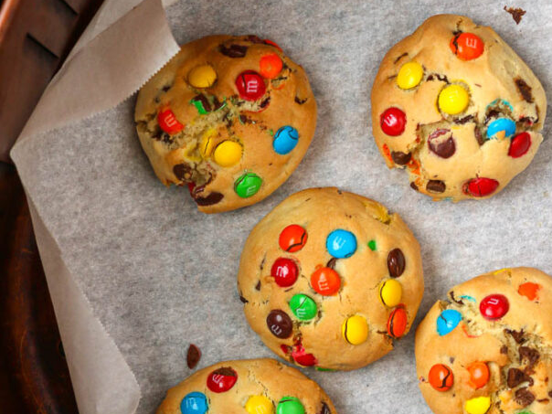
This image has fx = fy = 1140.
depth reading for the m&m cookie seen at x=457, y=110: 424 mm
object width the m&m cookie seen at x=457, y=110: 69 mm
